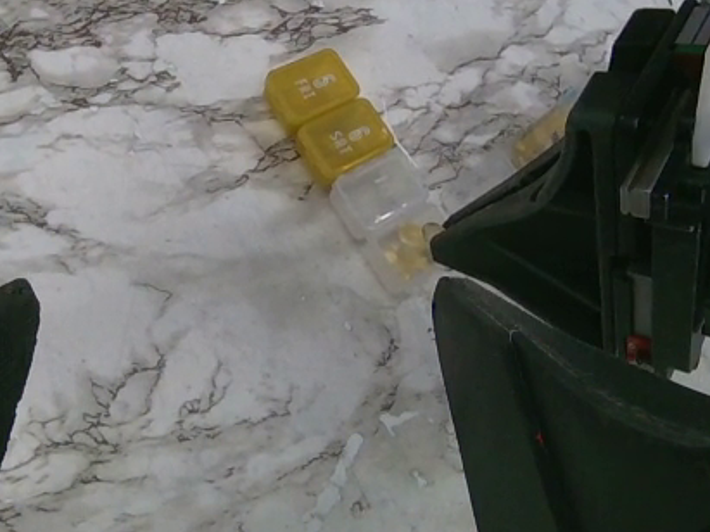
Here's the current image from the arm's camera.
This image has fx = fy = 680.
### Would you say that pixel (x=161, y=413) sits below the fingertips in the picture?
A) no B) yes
B)

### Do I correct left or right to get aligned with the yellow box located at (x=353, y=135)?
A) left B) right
B)

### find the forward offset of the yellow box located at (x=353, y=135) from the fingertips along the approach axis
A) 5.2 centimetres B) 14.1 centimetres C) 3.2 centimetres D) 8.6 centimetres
B)

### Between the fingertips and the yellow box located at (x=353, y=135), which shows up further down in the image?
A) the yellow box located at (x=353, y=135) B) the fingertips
B)

